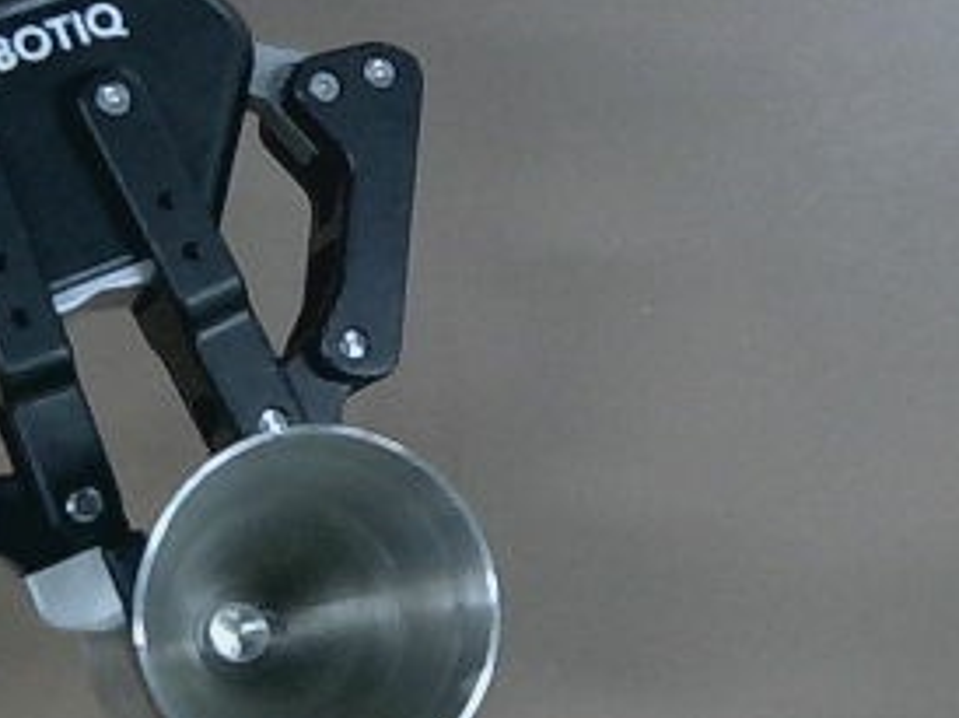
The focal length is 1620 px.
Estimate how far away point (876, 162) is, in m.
0.52
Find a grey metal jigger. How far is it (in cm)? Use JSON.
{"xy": [309, 646], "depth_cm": 22.5}
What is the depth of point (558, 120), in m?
0.51
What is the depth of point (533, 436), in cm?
44.8
